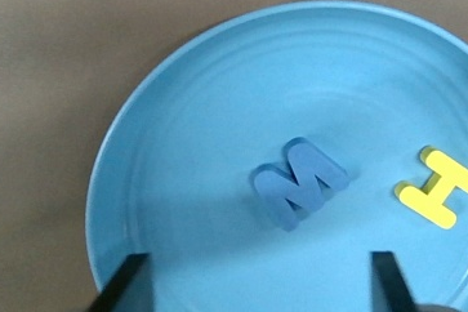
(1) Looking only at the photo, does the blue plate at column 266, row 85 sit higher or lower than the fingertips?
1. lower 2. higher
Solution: 2.
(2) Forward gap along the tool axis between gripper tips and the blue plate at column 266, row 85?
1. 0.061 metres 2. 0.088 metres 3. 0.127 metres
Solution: 1.
